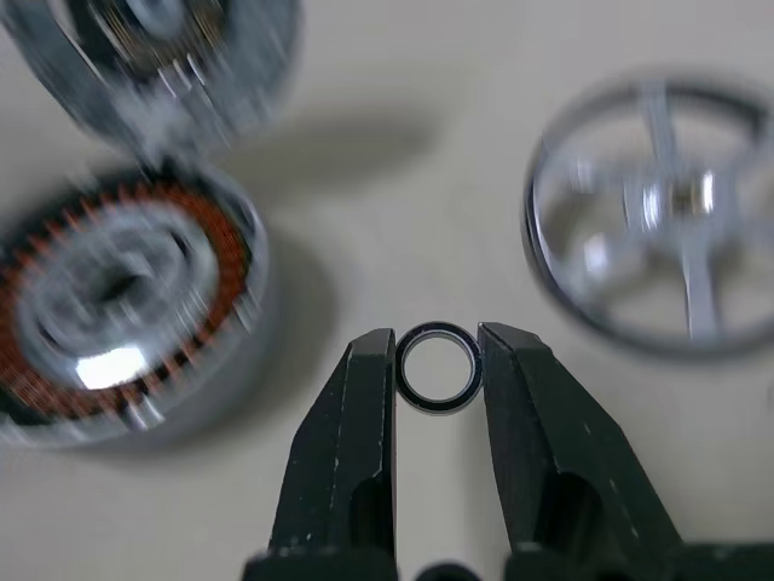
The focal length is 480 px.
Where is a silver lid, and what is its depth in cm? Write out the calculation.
Pixel: (167, 78)
Edge pixels: (40, 81), (283, 81)
Size in pixels = 283 - 40 = 243 px
Physical size ≈ 7.2 cm
Depth = focal length * physical size / size in pixels = 480 * 7.2 / 243 = 14.2 cm
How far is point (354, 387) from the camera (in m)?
0.074
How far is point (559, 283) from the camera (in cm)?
13.8
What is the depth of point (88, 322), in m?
0.134
